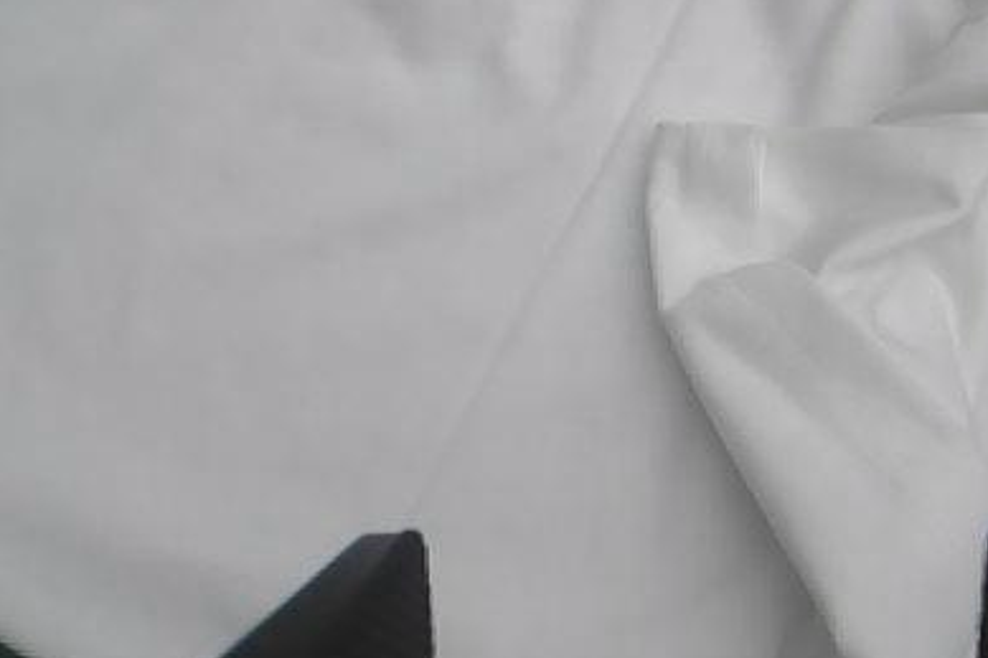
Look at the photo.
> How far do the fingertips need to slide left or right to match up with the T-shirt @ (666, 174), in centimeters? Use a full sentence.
With respect to the gripper tips, the lateral displacement of the T-shirt is 0.6 centimeters left.
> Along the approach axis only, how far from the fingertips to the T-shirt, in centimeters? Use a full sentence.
The forward offset of the T-shirt from the gripper's fingertips along the gripper's axis is 21.6 centimeters.
